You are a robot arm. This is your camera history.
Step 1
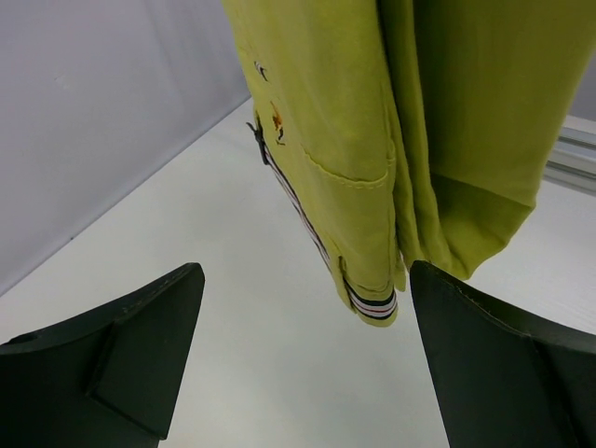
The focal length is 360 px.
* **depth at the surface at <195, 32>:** 56.2 cm
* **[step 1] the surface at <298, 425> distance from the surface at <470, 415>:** 25.7 cm
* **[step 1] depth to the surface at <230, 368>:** 36.1 cm
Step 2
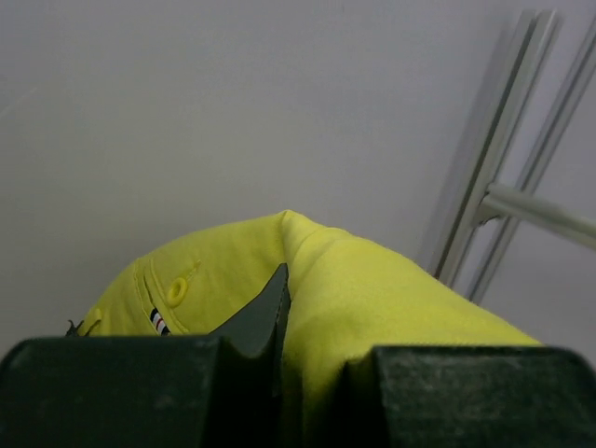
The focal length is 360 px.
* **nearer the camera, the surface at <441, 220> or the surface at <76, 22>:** the surface at <76, 22>
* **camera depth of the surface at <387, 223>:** 49.8 cm
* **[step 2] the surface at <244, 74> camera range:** 28.2 cm
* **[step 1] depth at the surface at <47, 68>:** 45.5 cm
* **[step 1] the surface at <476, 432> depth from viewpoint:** 9.1 cm
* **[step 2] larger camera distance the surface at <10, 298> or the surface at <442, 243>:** the surface at <442, 243>
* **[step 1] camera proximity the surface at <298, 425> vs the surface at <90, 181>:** the surface at <298, 425>
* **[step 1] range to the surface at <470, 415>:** 9.4 cm
